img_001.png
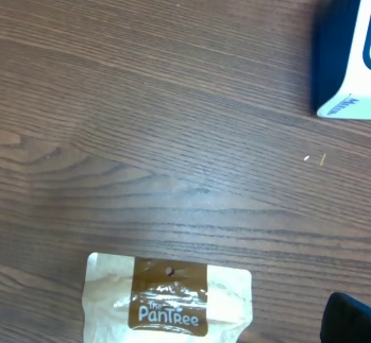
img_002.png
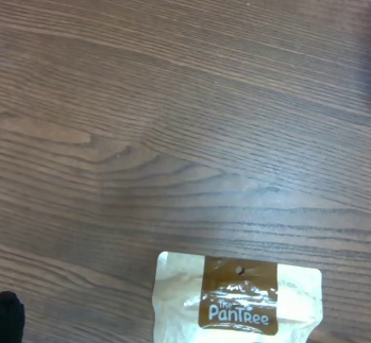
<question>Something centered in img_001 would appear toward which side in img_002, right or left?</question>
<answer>right</answer>
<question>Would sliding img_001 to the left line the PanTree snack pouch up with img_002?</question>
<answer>no</answer>
